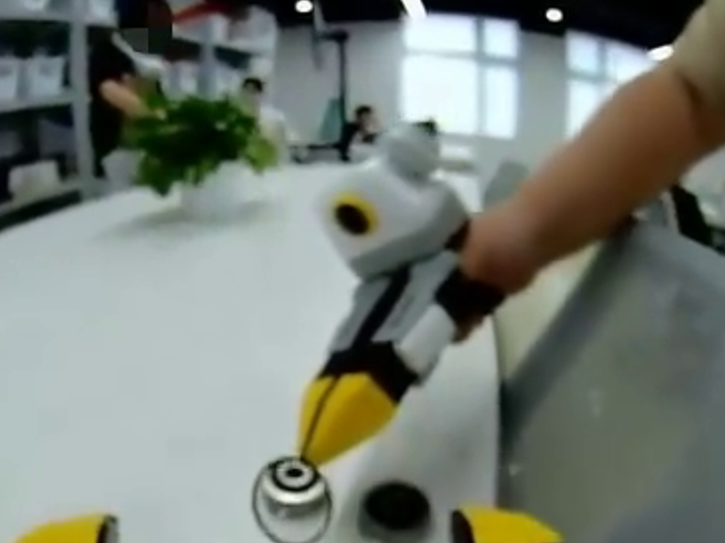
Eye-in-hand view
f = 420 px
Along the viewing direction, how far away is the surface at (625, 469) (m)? About 0.209 m from the camera.
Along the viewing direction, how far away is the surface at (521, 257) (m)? About 0.272 m from the camera.
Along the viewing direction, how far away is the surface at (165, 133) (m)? About 0.760 m from the camera.
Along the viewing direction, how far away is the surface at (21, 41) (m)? About 1.673 m from the camera.
